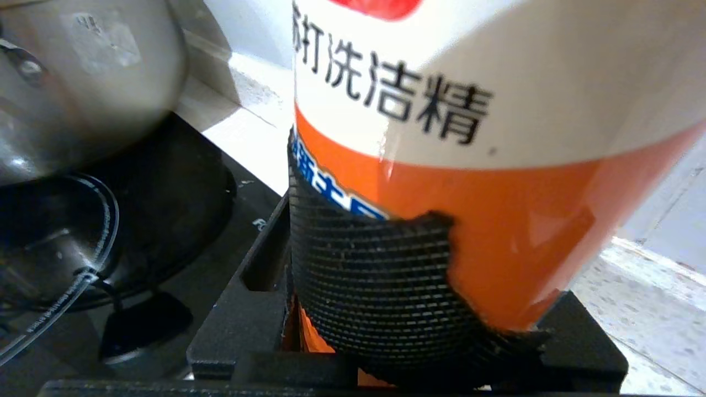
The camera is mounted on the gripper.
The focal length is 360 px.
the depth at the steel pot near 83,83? It's about 10.2 inches away.
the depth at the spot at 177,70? It's about 13.1 inches away.
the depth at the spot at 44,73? It's about 9.4 inches away.
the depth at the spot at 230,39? It's about 14.3 inches away.
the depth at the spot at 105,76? It's about 10.6 inches away.
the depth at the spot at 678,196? It's about 6.5 inches away.
